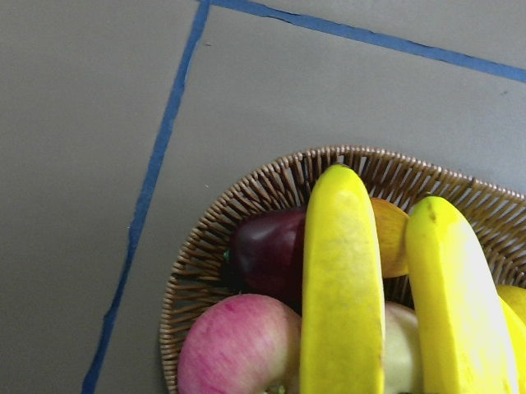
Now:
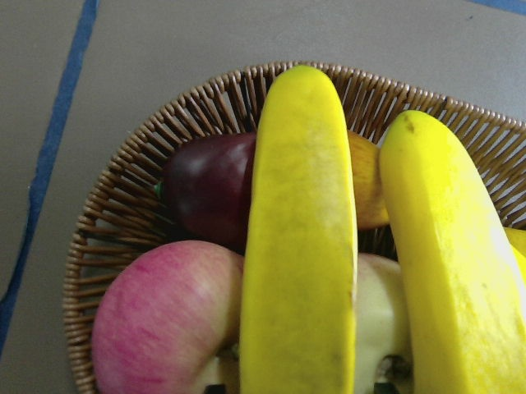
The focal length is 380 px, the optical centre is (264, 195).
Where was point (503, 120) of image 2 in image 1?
[521, 198]
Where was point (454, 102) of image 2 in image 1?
[479, 182]
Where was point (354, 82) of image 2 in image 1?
[395, 163]
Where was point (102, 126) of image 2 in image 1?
[186, 181]
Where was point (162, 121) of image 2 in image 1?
[239, 190]
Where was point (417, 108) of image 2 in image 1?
[446, 187]
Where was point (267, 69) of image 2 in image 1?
[323, 152]
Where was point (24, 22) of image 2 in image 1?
[127, 93]
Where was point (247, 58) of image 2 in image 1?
[305, 126]
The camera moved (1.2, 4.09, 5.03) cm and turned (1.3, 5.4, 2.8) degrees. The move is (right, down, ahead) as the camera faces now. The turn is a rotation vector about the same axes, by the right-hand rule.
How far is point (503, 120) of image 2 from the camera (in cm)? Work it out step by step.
Match in image 1: (521, 198)
Lens distortion: small
Corrected for the turn = (521, 198) rotated by (-1.3, -5.4, -2.8) degrees = (472, 195)
Parallax in y = 195 - 120 = 75 px
Pixels from centre = 195 - 195 = 0 px
Depth = (focal length · move down - pixels from centre · move ahead) / parallax = (380 · 4.09 - 0 · 5.03) / 75 = (1554.2 - 0) / 75 = 1554.2 / 75 = 20.7 cm
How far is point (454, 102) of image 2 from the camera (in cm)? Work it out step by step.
Match in image 1: (479, 182)
Lens distortion: small
Corrected for the turn = (479, 182) rotated by (-1.3, -5.4, -2.8) degrees = (433, 182)
Parallax in y = 182 - 102 = 80 px
Pixels from centre = 182 - 195 = -13 px
Depth = (focal length · move down - pixels from centre · move ahead) / parallax = (380 · 4.09 - (-13) · 5.03) / 80 = (1554.2 - (-65.39)) / 80 = 1619.59 / 80 = 20.2 cm
